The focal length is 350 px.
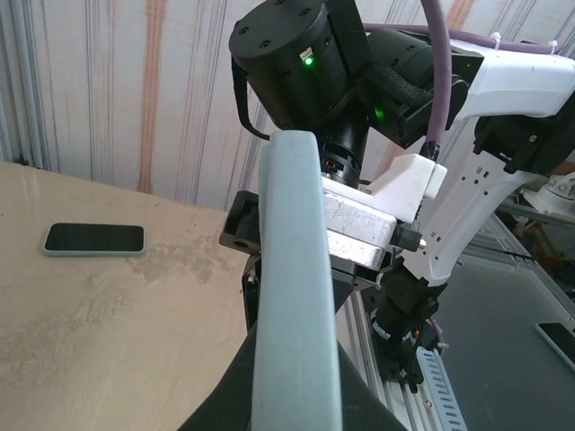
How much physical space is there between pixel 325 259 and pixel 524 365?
0.75 meters

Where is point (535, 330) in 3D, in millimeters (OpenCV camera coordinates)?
(523, 244, 718)

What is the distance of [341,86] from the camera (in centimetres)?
21.3

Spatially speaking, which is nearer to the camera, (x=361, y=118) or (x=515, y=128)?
(x=361, y=118)

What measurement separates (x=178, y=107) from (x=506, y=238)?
3.185 feet

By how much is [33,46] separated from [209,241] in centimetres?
49.3

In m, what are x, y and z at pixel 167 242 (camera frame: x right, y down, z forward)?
(-0.214, 0.054, 0.643)

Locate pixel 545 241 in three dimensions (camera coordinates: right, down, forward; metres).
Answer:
(1.785, 0.190, 2.360)

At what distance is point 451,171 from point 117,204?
0.73m

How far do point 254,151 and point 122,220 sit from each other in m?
0.30

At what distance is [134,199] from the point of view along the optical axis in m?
0.72

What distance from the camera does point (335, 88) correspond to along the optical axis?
20.8 centimetres

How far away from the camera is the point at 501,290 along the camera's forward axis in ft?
2.65

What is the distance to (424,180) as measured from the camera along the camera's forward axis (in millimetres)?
146

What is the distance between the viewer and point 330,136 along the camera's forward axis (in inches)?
9.12

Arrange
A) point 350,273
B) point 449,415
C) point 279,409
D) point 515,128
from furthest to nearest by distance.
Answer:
point 449,415
point 515,128
point 350,273
point 279,409

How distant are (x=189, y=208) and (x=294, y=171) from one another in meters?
0.69

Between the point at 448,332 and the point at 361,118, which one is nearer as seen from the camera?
the point at 361,118

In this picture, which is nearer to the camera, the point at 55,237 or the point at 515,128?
the point at 515,128

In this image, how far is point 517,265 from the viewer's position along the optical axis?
91.8cm

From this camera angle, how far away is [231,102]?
28.00 inches

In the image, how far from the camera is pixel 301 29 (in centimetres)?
17.6

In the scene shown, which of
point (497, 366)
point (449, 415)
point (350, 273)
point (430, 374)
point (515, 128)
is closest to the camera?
point (350, 273)
